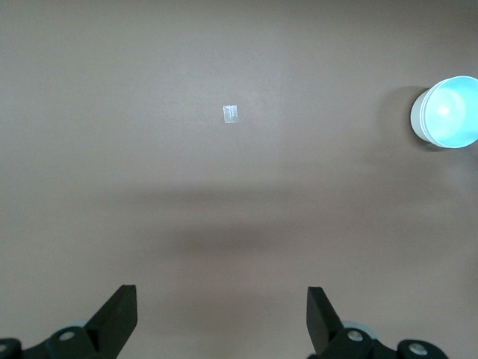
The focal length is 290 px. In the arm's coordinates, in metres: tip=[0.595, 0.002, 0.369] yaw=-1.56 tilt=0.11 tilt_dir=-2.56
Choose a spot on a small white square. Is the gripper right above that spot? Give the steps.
Small white square: pixel (229, 110)
Spot straight below the gripper: (223, 180)
Gap right in the image ≈ 0.014 m
Gap up in the image ≈ 0.126 m
Image right, in the arm's axes = (cos(yaw), sin(yaw)) = (cos(-1.56), sin(-1.56)) = (0.011, -1.000)
Image up, in the arm's axes = (-sin(yaw), cos(yaw)) = (1.000, 0.011)
Move = gap right * image right + gap up * image up = 0.014 * (0.011, -1.000) + 0.126 * (1.000, 0.011) = (0.126, -0.013) m
Goal = tip + move = (0.595, 0.002) + (0.126, -0.013) = (0.721, -0.011) m
Distance to move = sqrt(0.126^2 + (-0.013)^2) = 0.127 m
Lined up (within 0.02 m)? 0.127 >= 0.02, so no
